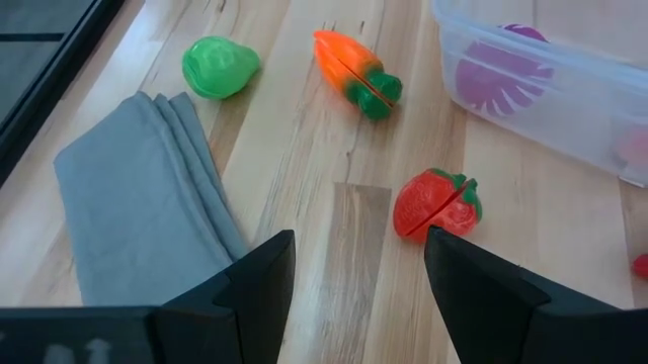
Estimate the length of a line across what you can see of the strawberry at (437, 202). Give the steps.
Actual span ≈ 4.6 cm
Endpoints: (393, 212), (477, 195)
Apparent span = √((477 − 393)² + (212 − 195)²) = 86 px
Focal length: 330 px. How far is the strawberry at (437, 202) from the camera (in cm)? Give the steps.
Depth = focal length × actual span ÷ apparent span = 330 × 4.6 ÷ 86 = 17.7 cm
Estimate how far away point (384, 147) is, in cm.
23.8
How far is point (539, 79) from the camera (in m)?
0.16
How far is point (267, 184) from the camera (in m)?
0.25
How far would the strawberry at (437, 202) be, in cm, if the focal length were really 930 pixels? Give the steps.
Depth = focal length × actual span ÷ apparent span = 930 × 4.6 ÷ 86 = 49.7 cm
